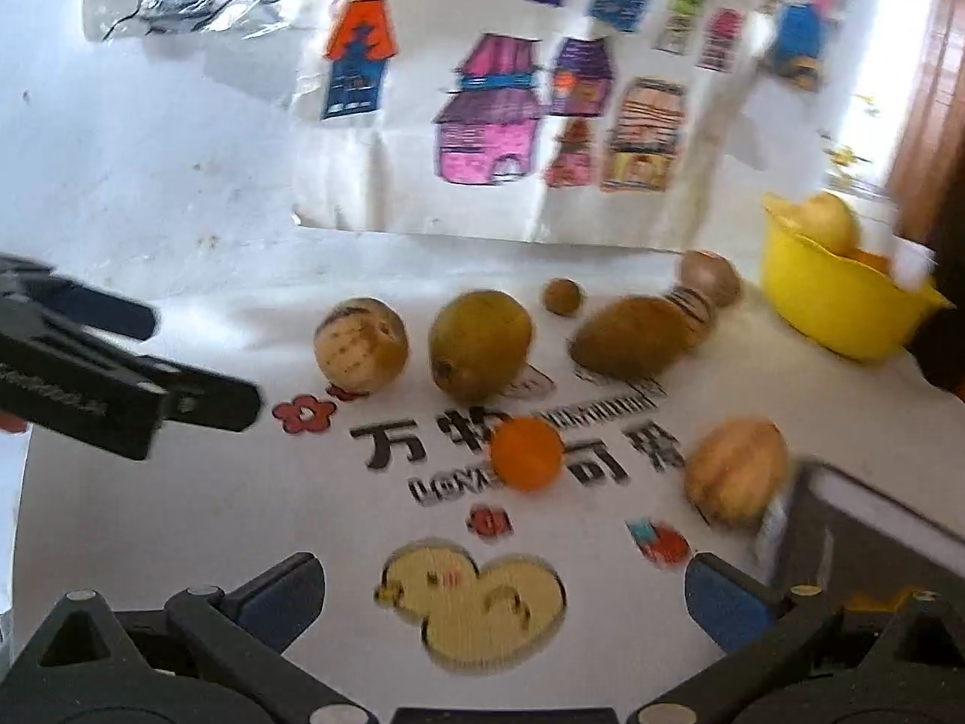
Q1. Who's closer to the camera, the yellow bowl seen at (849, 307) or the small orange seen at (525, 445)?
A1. The small orange.

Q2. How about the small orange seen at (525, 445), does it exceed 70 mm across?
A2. No.

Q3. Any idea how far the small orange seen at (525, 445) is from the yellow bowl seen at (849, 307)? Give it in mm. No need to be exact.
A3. Around 357 mm.

